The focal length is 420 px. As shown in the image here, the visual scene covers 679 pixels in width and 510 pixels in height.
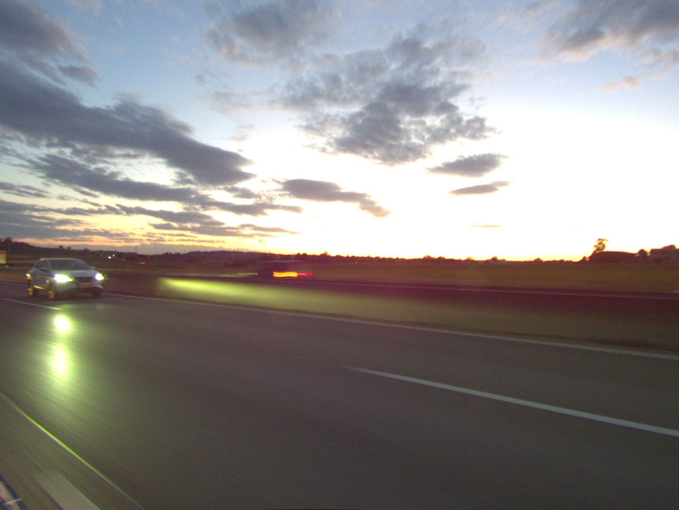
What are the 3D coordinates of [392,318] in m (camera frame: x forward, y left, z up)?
(10.17, -1.24, -1.48)

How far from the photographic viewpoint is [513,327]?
334 inches

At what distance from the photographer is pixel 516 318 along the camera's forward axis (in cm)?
865

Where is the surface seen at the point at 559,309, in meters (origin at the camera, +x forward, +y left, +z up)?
(8.16, -4.08, -0.99)

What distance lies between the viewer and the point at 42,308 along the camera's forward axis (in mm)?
13378

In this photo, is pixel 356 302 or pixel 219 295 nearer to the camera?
pixel 356 302

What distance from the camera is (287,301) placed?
1245 cm

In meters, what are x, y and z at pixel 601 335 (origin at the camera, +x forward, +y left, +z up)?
(7.56, -4.47, -1.35)

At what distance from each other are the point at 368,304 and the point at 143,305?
26.9ft

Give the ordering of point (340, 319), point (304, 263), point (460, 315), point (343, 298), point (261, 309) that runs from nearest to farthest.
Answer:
point (460, 315) < point (340, 319) < point (343, 298) < point (261, 309) < point (304, 263)

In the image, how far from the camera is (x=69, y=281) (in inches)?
720

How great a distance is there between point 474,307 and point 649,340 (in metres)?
2.92

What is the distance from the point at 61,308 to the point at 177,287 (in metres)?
4.03

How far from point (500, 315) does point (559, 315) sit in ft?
3.41

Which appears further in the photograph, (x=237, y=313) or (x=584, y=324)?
(x=237, y=313)

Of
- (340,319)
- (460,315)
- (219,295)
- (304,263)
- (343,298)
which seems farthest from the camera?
(304,263)

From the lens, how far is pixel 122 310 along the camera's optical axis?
41.4ft

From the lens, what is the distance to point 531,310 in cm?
844

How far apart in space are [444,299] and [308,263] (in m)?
21.0

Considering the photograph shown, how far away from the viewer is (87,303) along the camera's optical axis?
15052 mm

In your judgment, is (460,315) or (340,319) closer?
(460,315)

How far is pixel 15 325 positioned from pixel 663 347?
13.1 metres

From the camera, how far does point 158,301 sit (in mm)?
15579
